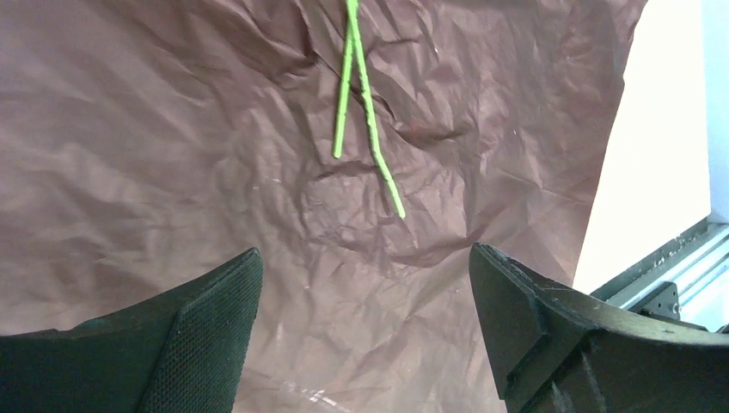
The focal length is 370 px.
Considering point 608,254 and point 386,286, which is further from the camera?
point 608,254

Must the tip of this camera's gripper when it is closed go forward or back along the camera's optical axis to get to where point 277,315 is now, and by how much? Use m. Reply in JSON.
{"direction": "forward", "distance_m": 0.089}

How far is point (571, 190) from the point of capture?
1.221 feet

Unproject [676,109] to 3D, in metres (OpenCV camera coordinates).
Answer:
(0.413, -0.131, 0.496)

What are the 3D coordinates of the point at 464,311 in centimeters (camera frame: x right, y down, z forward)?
(8.3, 9.2, 32.5)

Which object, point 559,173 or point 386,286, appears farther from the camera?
point 559,173

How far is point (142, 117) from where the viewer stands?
7.20 inches

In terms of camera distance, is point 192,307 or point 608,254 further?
point 608,254

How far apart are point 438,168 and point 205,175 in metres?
0.18

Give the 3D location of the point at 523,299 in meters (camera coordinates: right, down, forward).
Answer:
(0.041, 0.025, 0.099)

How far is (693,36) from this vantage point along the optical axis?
19.95 inches

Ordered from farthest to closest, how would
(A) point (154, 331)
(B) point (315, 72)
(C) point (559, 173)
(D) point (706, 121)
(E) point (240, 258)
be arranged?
(D) point (706, 121), (C) point (559, 173), (B) point (315, 72), (E) point (240, 258), (A) point (154, 331)

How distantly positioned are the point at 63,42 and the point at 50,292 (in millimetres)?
114

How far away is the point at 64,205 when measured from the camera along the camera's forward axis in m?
0.17

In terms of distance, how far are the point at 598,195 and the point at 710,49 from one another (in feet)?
1.10

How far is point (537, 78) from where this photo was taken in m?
0.35

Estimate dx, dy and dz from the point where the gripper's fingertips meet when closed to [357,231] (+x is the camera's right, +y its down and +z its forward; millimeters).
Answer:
(-10, -2, 121)

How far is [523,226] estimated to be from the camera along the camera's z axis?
35.6cm

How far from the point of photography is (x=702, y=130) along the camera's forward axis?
538mm

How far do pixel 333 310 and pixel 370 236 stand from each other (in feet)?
0.19

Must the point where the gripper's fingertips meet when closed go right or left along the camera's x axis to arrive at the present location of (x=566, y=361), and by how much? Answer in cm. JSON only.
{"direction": "right", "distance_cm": 4.2}

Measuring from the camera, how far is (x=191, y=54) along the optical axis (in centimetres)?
19.8

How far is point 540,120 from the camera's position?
354 mm

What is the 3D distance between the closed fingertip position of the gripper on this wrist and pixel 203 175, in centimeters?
11.1

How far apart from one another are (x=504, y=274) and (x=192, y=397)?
90mm

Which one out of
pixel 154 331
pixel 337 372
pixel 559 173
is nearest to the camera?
pixel 154 331
